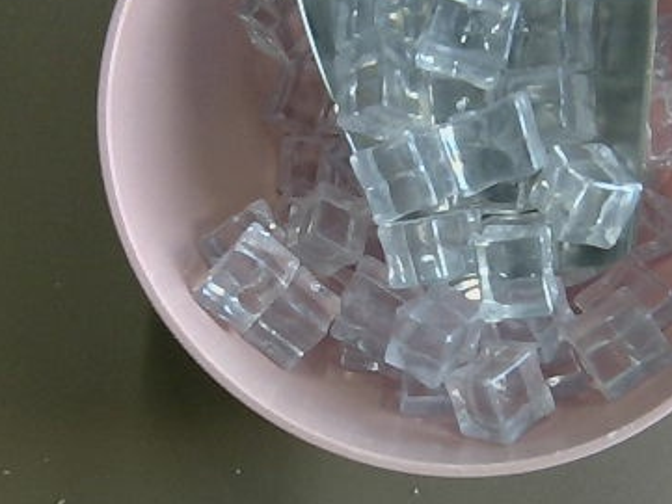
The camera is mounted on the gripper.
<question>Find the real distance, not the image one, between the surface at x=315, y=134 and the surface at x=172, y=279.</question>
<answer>about 8 centimeters</answer>
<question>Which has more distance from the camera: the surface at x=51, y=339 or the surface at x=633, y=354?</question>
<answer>the surface at x=51, y=339</answer>
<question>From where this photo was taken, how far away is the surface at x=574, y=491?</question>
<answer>about 32 centimeters</answer>
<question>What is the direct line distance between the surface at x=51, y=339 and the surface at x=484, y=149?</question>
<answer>about 19 centimeters</answer>
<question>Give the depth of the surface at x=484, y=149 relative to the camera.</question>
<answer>about 25 centimeters</answer>
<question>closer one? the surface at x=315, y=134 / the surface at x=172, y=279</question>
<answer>the surface at x=172, y=279</answer>
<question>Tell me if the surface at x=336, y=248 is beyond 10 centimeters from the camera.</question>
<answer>yes</answer>
